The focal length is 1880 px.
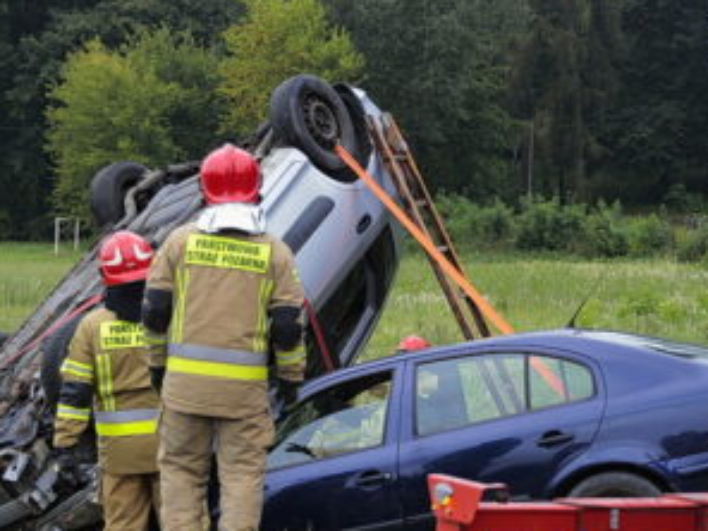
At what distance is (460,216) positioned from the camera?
55.6 metres

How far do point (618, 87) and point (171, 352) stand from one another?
2744 inches

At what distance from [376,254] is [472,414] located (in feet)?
9.88

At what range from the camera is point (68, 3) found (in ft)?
237

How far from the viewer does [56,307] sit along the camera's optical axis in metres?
11.6

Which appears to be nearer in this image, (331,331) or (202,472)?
(202,472)

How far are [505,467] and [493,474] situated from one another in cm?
6

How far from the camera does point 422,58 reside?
63520 mm

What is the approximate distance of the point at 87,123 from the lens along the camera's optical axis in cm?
6000

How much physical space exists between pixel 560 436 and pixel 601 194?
7030 cm

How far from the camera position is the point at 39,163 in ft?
232

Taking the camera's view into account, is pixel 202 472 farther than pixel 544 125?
No

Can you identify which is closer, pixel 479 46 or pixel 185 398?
pixel 185 398

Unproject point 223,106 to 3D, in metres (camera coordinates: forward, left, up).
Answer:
(62.80, 4.31, 5.28)

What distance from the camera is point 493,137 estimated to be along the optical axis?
6797cm

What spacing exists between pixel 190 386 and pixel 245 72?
4992 cm

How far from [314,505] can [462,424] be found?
2.67 feet

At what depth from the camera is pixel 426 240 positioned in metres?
11.4

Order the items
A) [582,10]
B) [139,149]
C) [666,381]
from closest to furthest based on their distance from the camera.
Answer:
[666,381], [139,149], [582,10]

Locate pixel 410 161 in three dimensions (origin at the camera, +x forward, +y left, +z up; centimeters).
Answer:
(1186, -36, 66)

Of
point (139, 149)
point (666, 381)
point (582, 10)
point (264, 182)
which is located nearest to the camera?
point (666, 381)

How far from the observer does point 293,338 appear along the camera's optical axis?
8.75 meters

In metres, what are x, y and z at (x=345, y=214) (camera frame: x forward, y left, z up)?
(11.04, 0.05, 0.30)
